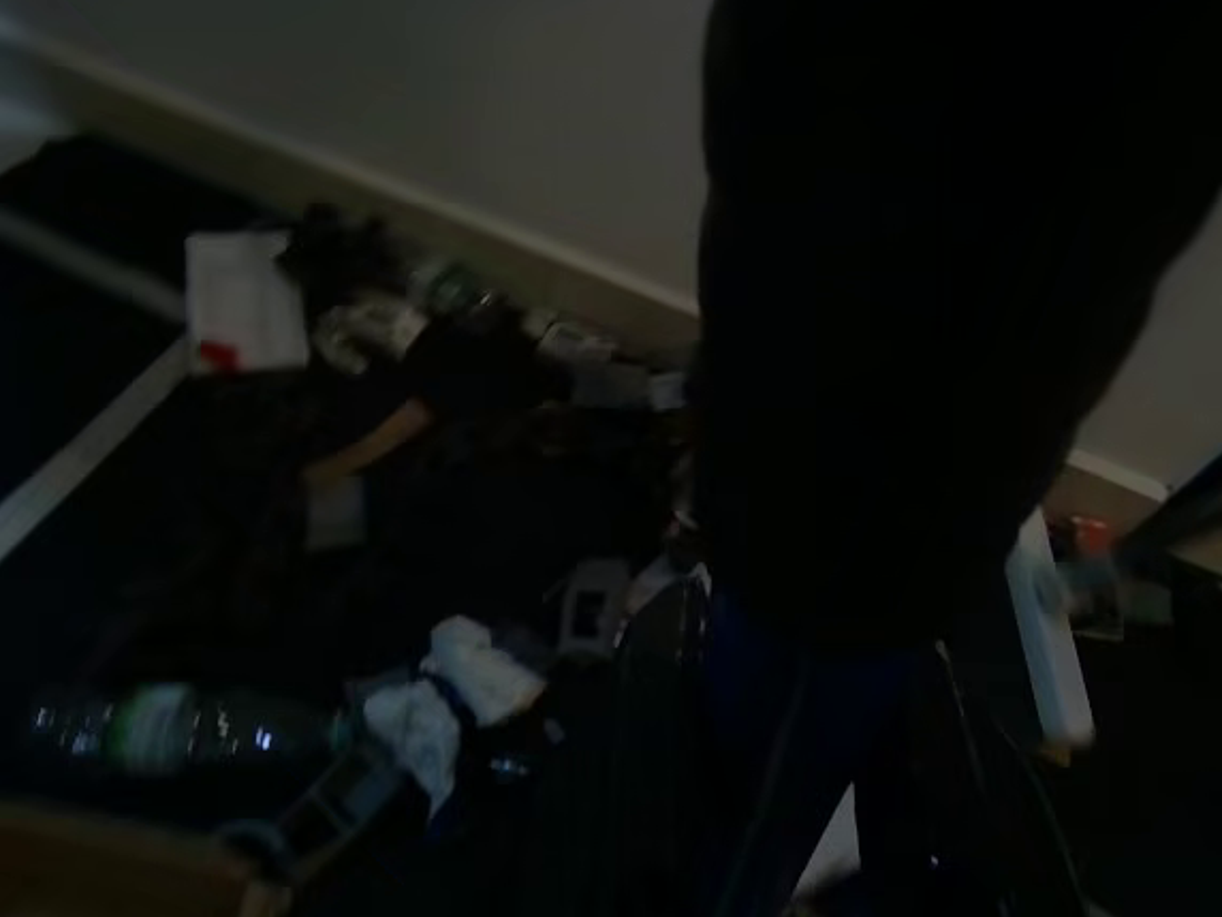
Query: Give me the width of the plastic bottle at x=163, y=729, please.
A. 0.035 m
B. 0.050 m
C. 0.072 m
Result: B
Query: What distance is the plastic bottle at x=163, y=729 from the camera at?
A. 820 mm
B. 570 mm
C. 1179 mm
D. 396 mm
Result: B
